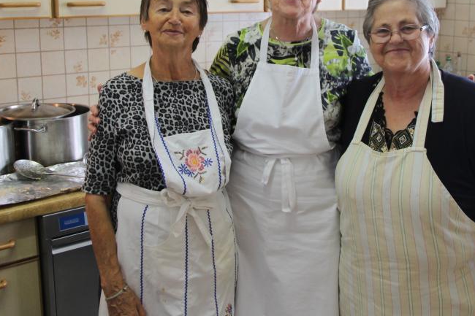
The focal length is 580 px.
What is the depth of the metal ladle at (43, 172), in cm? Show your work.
Endpoints: (13, 165), (83, 179)
Actual size ≈ 22.8 cm
Size in the image = √((83 − 13)² + (179 − 165)²) = 71 px
Distance from the camera = focal length × actual size ÷ size in the image = 580 × 22.8 ÷ 71 = 186.3 cm
